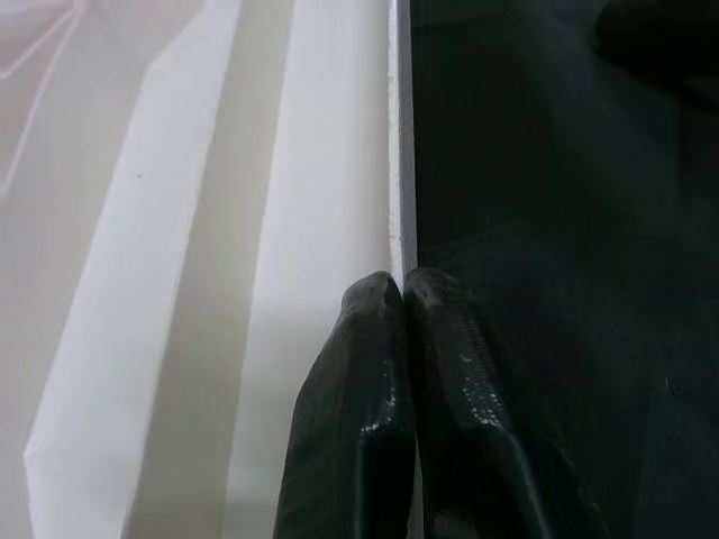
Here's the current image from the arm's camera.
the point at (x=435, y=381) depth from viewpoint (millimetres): 64
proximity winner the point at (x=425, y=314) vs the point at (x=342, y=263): point at (x=425, y=314)
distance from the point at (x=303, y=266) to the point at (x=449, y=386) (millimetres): 108
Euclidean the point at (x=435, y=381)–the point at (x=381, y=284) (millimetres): 28
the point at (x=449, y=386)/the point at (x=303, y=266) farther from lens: point at (x=303, y=266)
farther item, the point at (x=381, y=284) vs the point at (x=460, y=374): point at (x=381, y=284)
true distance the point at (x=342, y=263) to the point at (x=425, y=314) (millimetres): 86
